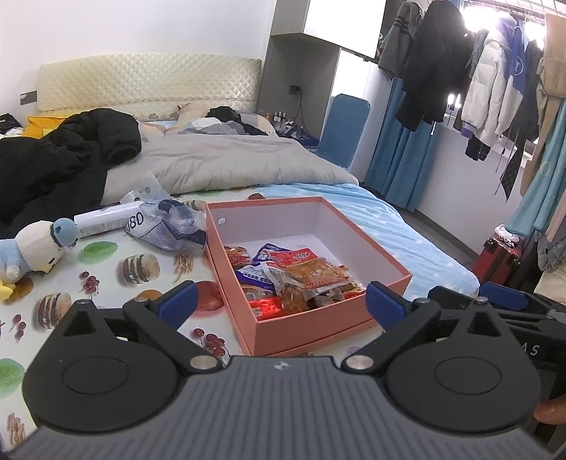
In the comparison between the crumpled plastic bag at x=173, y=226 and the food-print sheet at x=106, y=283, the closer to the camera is the food-print sheet.
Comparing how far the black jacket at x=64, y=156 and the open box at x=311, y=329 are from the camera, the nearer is the open box.
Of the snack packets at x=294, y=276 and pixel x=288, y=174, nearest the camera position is the snack packets at x=294, y=276.
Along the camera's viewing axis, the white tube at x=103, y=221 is 55.9 centimetres out.
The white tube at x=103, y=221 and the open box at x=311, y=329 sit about 55.7 centimetres from each other.
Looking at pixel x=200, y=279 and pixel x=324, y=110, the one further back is pixel x=324, y=110.
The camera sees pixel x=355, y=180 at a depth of 112.9 centimetres.
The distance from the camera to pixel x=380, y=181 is 251.9 centimetres.
